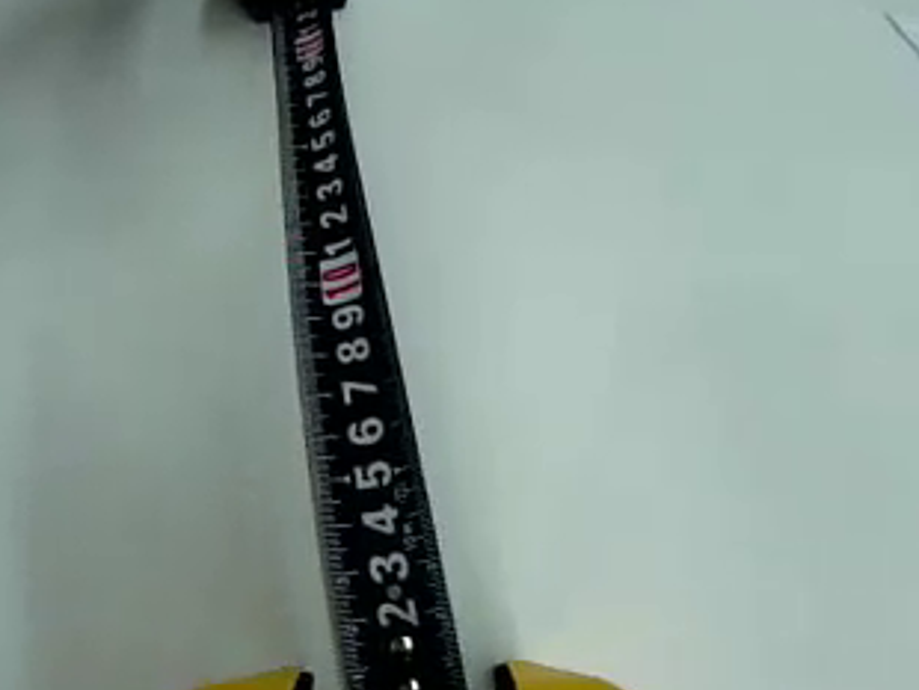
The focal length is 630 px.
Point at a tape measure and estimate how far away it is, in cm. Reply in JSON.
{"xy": [395, 635], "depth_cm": 11.7}
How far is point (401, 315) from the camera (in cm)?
16.2
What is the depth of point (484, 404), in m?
0.15
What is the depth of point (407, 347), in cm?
15.9
